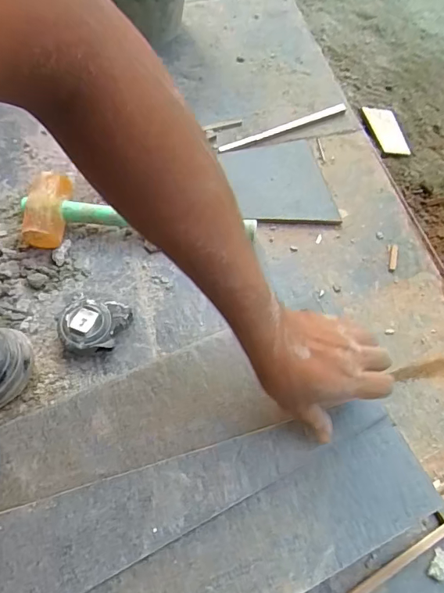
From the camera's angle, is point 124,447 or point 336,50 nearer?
point 124,447

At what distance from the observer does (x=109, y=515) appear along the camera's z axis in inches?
14.98

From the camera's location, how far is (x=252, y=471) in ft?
1.324

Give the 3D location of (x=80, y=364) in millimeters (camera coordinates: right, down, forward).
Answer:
(-171, 83, 532)

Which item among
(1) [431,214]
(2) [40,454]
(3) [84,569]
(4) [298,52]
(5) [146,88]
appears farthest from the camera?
(4) [298,52]

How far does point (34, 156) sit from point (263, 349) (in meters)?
0.535

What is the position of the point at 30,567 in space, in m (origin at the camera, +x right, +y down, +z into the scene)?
(-0.158, 0.224, 0.363)

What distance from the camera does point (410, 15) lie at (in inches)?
39.15

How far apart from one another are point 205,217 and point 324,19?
2.789 ft

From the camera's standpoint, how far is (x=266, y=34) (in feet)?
2.696

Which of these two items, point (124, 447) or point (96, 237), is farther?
point (96, 237)

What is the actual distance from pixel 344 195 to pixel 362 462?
39.6 centimetres

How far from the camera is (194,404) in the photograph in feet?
1.431

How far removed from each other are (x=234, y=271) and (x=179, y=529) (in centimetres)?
23.8

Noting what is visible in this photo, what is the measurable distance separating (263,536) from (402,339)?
1.006ft

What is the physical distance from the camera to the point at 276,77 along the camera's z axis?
2.528 feet

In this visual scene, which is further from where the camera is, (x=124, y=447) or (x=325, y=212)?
(x=325, y=212)

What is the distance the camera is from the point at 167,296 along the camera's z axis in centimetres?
57.7

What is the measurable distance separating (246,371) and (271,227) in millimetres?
251

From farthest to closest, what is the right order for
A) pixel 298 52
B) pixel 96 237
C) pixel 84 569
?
1. pixel 298 52
2. pixel 96 237
3. pixel 84 569

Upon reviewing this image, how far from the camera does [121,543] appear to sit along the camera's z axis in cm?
37.2

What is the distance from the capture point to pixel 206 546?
381 mm

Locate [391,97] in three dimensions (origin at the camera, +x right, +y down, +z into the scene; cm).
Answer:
(32.2, -37.8, 83.4)
